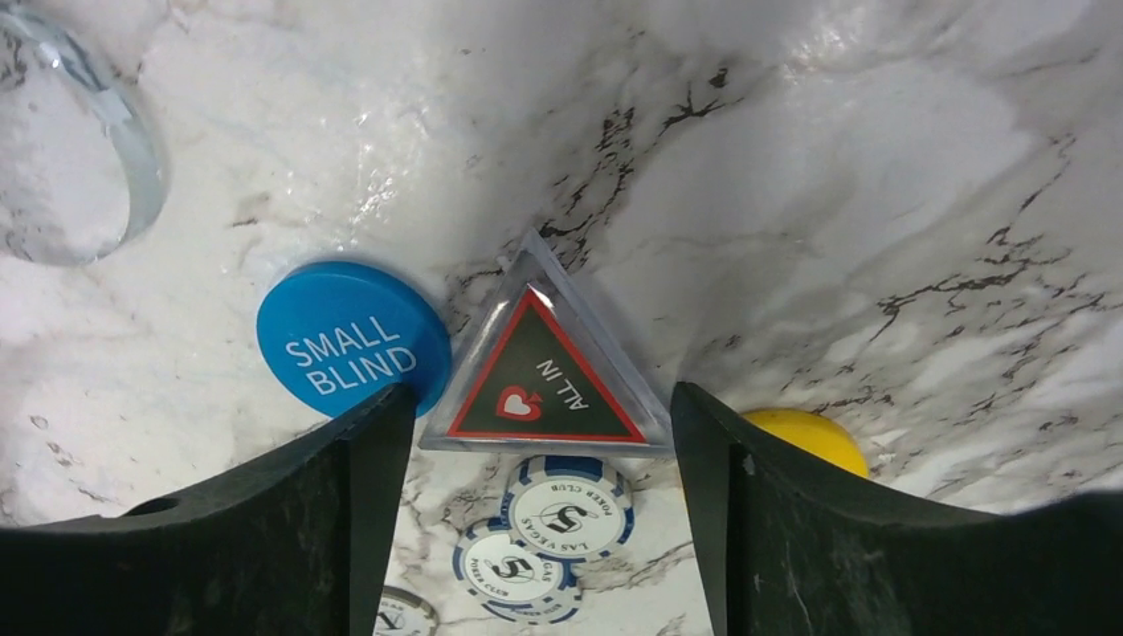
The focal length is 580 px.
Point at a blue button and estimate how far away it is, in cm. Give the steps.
Location: (352, 337)
Edges: (258, 339), (448, 336)
Size in pixels = sqrt((448 - 258)^2 + (339 - 336)^2) = 190 px
Physical size ≈ 5.0 cm
Depth = focal length * physical size / size in pixels = 580 * 5.0 / 190 = 15.3 cm
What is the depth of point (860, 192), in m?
0.117
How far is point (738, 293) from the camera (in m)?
0.132
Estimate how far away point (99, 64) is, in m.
0.117
